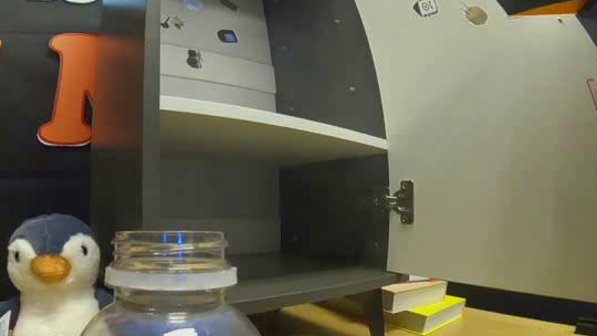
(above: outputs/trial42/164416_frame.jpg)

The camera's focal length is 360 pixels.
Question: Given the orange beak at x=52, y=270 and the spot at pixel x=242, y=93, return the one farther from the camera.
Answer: the spot at pixel x=242, y=93

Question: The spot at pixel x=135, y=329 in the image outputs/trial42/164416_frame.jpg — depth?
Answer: 0.079 m

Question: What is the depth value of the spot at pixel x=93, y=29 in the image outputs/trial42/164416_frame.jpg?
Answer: 0.664 m

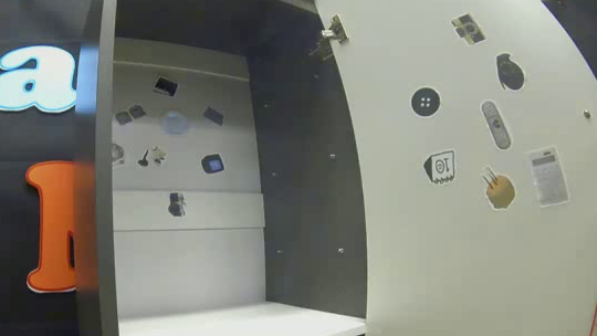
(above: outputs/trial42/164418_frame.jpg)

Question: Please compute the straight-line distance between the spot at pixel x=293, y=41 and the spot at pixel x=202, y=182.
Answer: 0.372 m

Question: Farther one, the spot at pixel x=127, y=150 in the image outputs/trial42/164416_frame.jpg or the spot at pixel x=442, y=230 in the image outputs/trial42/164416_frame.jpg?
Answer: the spot at pixel x=442, y=230 in the image outputs/trial42/164416_frame.jpg

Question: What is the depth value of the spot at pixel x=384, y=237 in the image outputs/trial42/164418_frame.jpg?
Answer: 0.466 m

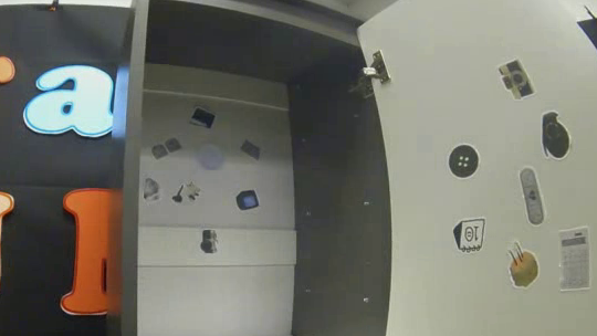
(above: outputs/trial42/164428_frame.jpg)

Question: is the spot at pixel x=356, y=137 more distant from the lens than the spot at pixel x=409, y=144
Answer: yes

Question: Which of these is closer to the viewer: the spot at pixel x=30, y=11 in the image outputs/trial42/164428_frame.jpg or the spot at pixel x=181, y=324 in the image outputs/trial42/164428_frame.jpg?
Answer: the spot at pixel x=181, y=324 in the image outputs/trial42/164428_frame.jpg

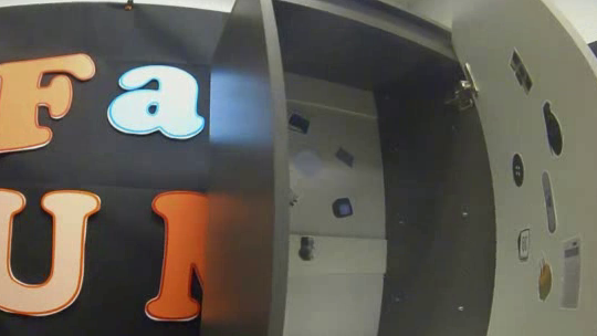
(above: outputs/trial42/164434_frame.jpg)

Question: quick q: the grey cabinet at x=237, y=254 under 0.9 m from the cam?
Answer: yes

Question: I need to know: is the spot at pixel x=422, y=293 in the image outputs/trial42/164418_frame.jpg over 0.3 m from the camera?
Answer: yes

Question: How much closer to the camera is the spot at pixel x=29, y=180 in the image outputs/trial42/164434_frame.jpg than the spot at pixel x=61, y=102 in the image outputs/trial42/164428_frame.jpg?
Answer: 0.101 m

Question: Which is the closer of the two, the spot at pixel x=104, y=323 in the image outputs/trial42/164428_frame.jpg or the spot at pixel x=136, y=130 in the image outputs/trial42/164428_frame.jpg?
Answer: the spot at pixel x=136, y=130 in the image outputs/trial42/164428_frame.jpg

